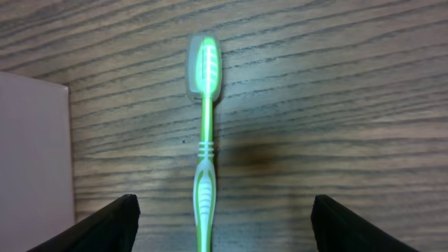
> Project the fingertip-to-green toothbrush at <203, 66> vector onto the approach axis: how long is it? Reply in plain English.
I'd say 0.050 m.
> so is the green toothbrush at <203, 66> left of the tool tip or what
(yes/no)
yes
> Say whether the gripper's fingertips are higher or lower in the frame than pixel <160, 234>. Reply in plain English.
The gripper's fingertips are higher in the frame.
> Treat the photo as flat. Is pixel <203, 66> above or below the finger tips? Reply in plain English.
Pixel <203, 66> appears above the finger tips in the photo.
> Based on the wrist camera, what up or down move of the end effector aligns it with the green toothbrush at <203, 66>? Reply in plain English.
Offset is 0.049 m up.
